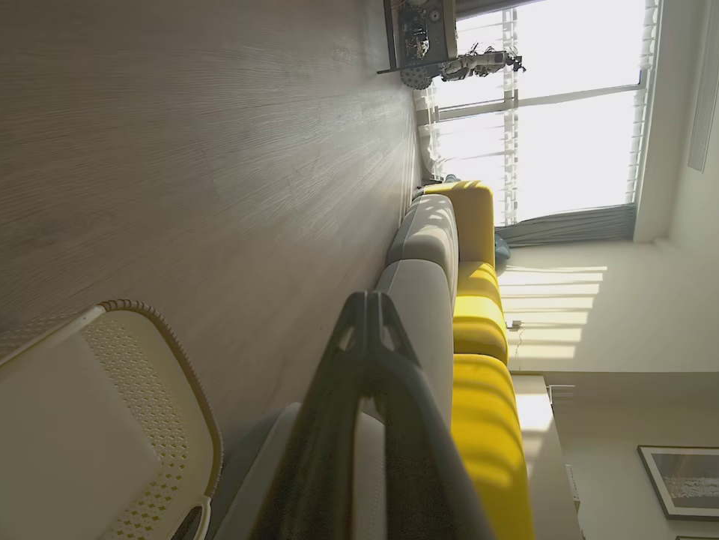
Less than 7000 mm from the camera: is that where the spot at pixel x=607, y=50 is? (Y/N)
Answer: Y
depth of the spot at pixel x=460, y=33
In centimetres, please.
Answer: 328.8
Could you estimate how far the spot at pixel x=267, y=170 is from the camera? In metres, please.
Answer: 0.949
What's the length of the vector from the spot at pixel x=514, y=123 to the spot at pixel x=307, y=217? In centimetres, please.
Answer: 320.4
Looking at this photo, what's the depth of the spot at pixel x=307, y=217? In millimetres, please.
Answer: 1164
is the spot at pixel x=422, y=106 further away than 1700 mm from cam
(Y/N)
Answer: Y
